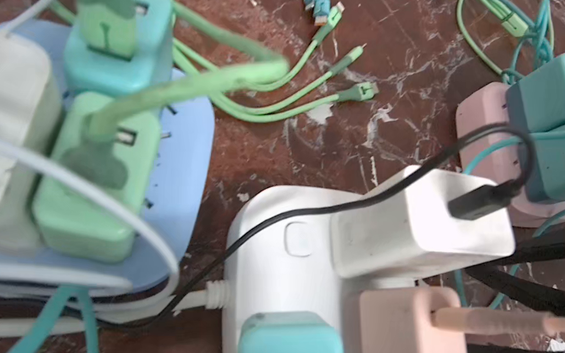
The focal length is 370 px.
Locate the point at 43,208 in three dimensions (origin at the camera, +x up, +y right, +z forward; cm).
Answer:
(-0.8, -6.2, 9.9)

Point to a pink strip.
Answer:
[479, 115]

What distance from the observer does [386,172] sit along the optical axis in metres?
0.25

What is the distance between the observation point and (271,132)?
0.22 m

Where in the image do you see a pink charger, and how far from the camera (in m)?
(405, 344), 0.133 m

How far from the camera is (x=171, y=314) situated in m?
0.17

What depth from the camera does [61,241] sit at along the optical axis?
114 millimetres

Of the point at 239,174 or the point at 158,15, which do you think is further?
the point at 239,174

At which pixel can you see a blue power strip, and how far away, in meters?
(182, 167), 0.165 meters

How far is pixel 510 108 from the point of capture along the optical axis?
10.54 inches

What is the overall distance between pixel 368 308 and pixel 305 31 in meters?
0.18

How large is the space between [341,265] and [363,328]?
0.03 metres

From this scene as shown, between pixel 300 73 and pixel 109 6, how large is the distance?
0.16 metres

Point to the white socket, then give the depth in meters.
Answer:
[273, 247], 0.170 meters

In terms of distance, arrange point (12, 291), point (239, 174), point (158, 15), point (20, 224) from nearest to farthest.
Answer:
point (20, 224)
point (158, 15)
point (12, 291)
point (239, 174)

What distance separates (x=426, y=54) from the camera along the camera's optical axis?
0.30 metres

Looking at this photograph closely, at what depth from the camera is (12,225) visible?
98mm

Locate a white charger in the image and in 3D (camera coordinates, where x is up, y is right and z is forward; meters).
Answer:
(416, 223), at (-0.016, 0.048, 0.131)

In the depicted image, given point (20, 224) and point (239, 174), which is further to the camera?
point (239, 174)

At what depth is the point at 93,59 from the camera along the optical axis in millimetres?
116

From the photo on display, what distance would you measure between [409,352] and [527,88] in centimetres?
21.2

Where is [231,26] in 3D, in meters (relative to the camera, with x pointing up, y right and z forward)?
(0.086, -0.031, 0.237)
